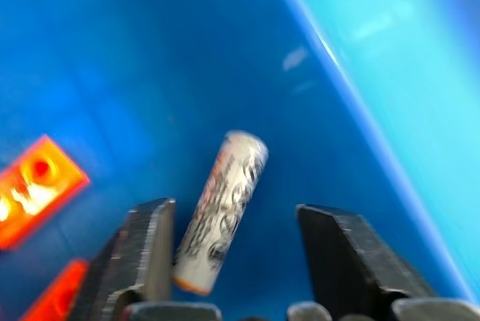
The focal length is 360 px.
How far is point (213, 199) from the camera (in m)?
0.114
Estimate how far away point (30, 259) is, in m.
0.119
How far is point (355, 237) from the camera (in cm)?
7.7
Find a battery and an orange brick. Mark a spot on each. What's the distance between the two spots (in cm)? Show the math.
Battery: at (243, 155), depth ~ 11.4 cm
Orange brick: at (17, 200), depth ~ 11.3 cm
Gap in the image plane ~ 7.4 cm
Depth gap = 11.4 - 11.3 = 0.1 cm
Total distance = sqrt(gap in the image plane**2 + depth gap**2) = sqrt(7.4**2 + 0.1**2) = 7.4 cm
